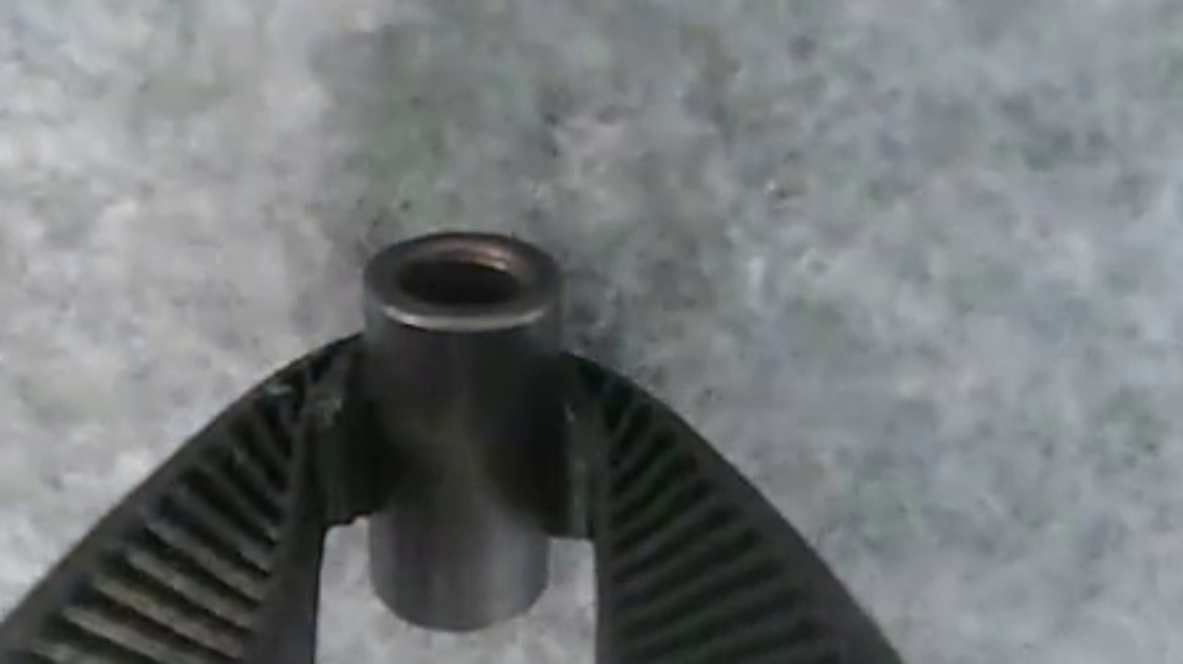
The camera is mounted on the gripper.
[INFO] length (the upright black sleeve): 39 millimeters
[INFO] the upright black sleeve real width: 19 millimeters
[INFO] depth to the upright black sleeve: 109 millimeters
